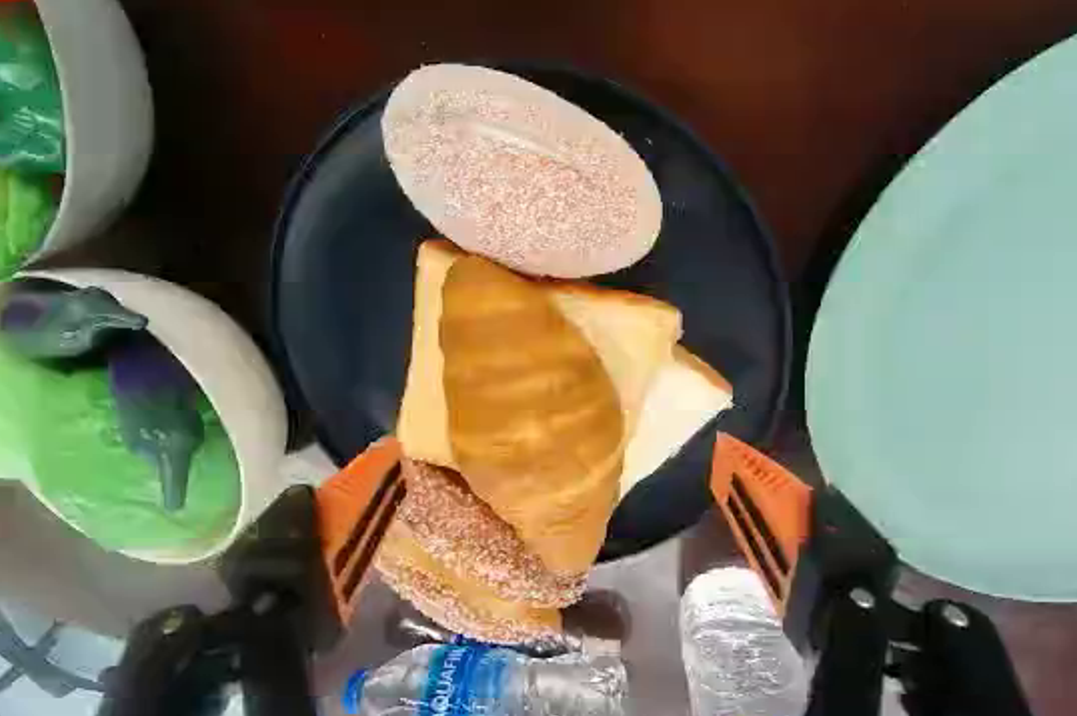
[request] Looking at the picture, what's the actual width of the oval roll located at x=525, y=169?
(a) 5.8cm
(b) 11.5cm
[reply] a
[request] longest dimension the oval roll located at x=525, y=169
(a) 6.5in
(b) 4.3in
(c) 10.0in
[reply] b
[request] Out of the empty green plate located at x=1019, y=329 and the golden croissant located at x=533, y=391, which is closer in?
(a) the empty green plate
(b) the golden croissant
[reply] b
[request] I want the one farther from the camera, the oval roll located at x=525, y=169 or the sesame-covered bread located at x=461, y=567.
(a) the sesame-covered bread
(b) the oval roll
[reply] a
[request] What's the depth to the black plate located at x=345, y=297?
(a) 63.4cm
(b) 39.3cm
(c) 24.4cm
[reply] c
